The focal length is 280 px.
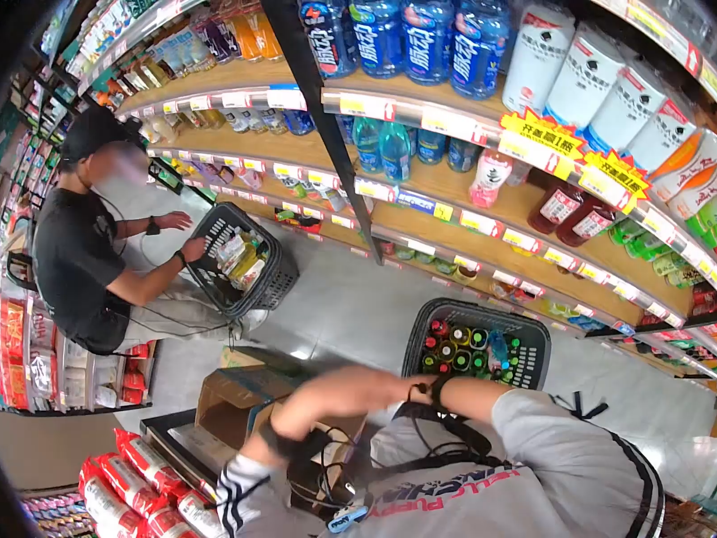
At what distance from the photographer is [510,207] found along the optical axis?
57.9cm

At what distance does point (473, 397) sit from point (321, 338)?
1.121 meters

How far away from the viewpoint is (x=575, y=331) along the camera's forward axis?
1101mm

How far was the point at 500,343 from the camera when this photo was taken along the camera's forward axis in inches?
38.86

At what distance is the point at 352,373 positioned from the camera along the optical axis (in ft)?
1.110

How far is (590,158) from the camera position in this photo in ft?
0.872

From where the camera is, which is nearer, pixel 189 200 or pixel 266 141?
pixel 266 141

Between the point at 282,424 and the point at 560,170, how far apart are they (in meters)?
0.522

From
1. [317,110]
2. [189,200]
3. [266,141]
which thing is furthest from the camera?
[189,200]

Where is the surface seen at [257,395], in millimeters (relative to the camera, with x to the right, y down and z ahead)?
(-322, 387, 754)

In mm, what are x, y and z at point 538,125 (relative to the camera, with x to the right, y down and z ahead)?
(239, -201, 279)

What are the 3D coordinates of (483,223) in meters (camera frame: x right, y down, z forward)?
(0.291, -0.108, 0.593)

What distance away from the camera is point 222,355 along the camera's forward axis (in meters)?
1.234

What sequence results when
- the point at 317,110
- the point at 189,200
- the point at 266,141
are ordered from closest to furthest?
the point at 317,110
the point at 266,141
the point at 189,200

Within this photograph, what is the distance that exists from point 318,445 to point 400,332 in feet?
2.531

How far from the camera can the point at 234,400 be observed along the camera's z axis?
0.703 m

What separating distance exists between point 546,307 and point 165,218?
1.798m

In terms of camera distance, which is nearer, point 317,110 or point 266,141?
point 317,110

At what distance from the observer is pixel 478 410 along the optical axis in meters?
0.367

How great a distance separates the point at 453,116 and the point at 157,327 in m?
1.282

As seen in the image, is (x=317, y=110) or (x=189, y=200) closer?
(x=317, y=110)

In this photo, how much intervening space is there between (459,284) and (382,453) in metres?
0.921

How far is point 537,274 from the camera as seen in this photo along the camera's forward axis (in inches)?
32.01
